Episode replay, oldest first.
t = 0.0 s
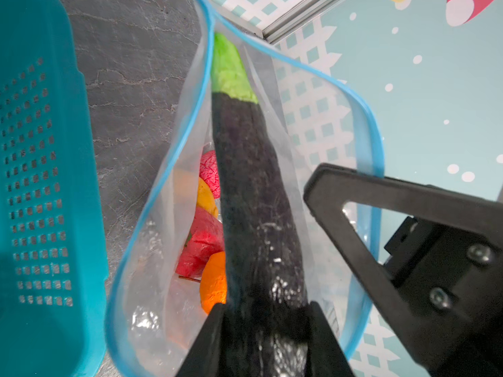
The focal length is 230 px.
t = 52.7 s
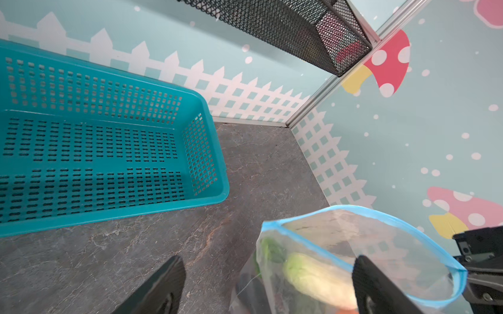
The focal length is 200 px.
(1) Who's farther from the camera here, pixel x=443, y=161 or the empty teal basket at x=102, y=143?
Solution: pixel x=443, y=161
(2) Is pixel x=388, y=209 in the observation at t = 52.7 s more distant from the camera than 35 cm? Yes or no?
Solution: yes
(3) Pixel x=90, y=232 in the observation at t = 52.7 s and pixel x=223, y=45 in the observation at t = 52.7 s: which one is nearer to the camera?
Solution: pixel x=90, y=232 in the observation at t = 52.7 s
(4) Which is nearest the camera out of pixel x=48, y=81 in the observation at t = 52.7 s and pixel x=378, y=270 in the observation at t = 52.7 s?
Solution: pixel x=378, y=270 in the observation at t = 52.7 s
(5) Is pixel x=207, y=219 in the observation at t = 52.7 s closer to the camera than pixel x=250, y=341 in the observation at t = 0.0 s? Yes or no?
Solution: no
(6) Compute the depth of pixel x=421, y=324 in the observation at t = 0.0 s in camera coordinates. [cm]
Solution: 8.5
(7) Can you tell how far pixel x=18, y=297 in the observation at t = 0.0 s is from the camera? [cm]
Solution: 19.5
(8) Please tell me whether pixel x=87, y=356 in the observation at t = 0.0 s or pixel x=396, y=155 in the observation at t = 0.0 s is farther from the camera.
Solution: pixel x=396, y=155 in the observation at t = 0.0 s
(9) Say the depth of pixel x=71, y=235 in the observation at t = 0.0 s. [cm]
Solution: 15.6
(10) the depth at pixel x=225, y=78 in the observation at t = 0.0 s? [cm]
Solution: 7.8
